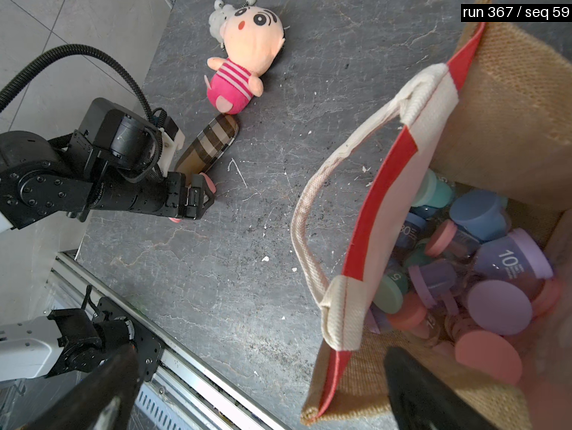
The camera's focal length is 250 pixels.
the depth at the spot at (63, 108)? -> Estimated at 53.5 centimetres.
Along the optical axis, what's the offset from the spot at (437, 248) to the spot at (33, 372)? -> 4.7 centimetres more distance.
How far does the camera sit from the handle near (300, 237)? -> I'd say 23.2 centimetres.
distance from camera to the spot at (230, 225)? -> The camera is 45.4 centimetres from the spot at (230, 225).
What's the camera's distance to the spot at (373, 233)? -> The spot at (373, 233) sits about 17.9 centimetres away.
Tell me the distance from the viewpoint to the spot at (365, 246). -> The spot at (365, 246) sits about 17.2 centimetres away.
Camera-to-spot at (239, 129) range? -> Estimated at 48.6 centimetres.
